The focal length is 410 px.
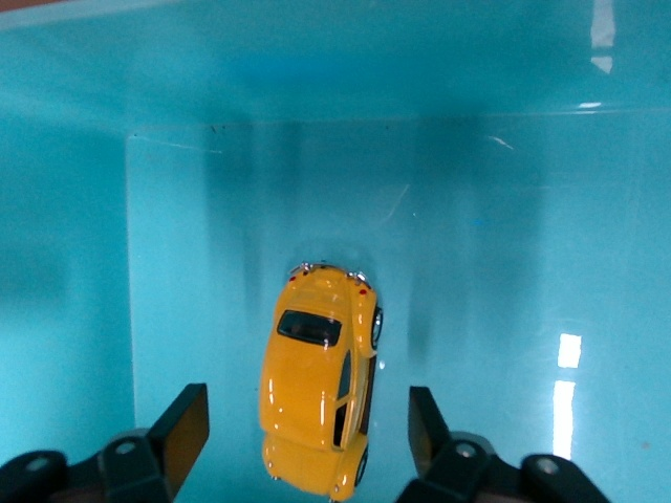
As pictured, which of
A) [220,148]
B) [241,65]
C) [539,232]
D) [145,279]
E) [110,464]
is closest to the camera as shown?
[110,464]

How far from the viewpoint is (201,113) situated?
0.185 m

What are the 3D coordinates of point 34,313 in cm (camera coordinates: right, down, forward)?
(-14.2, 2.8, 18.8)

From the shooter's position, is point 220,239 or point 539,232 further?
point 220,239

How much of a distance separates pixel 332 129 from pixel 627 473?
187 mm

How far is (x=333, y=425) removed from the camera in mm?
162

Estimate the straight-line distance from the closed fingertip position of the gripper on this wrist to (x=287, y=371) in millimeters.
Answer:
16

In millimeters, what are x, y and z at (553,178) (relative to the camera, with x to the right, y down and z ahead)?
(84, -29, 157)

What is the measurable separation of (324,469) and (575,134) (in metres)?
0.166

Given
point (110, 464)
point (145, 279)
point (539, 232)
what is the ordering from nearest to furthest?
point (110, 464) < point (539, 232) < point (145, 279)

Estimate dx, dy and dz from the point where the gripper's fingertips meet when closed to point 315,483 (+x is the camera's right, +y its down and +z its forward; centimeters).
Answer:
(0.1, 3.8, 0.6)

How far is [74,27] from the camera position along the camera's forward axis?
0.105 m

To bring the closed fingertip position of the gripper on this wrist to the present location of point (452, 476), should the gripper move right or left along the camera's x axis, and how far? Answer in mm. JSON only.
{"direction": "right", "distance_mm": 39}

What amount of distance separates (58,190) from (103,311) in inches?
2.70

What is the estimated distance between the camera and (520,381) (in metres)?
0.170

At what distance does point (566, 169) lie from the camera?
0.155 meters

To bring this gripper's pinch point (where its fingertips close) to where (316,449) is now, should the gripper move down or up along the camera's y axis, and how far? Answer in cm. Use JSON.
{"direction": "down", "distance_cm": 2.0}

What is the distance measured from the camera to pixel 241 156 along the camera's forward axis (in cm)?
20.2

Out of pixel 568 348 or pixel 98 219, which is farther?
pixel 98 219

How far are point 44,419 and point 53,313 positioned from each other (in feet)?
0.170

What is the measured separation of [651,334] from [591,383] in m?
0.028

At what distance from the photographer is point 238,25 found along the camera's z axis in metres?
0.101

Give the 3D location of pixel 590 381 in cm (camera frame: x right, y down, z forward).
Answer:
(10.1, 5.1, 16.0)

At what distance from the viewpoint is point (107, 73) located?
0.139 m

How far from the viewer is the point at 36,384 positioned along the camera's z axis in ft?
0.627

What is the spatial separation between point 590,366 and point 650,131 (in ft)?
0.298

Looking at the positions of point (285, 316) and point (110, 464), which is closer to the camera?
point (110, 464)
